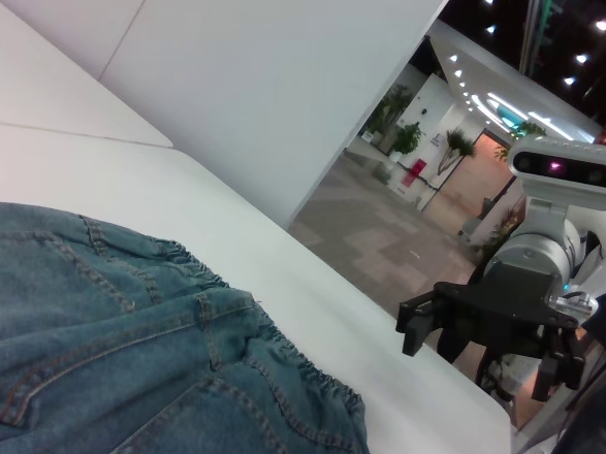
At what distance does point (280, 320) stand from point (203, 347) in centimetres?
17.3

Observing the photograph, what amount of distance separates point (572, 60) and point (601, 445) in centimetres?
459.9

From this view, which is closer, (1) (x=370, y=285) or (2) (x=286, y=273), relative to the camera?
(2) (x=286, y=273)

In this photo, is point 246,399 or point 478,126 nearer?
point 246,399

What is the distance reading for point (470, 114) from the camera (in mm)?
5408

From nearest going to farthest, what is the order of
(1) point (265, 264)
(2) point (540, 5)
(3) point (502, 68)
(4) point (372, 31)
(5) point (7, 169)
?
(5) point (7, 169) < (1) point (265, 264) < (4) point (372, 31) < (2) point (540, 5) < (3) point (502, 68)

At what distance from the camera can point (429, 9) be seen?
33.25 inches

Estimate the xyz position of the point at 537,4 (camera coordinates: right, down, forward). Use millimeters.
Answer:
(1667, -1587, 4531)

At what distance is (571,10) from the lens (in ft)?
14.451

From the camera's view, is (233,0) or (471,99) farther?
(471,99)

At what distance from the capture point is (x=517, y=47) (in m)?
5.307

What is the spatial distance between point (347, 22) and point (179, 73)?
0.872ft

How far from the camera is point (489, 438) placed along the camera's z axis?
2.195 feet

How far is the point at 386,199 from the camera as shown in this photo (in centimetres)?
551.3

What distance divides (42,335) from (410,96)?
538.7cm

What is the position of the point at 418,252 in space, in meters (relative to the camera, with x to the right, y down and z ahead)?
(0.807, 0.177, 4.399)

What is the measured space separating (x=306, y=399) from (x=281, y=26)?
2.001 feet

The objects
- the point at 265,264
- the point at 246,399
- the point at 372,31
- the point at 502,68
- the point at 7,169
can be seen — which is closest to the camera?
the point at 246,399

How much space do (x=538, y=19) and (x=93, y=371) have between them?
501.3cm

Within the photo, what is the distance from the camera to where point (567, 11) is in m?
4.438

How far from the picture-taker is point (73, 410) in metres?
0.298

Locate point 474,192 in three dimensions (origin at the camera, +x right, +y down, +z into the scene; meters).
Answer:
(1.466, -0.297, 5.414)

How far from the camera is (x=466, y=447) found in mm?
607
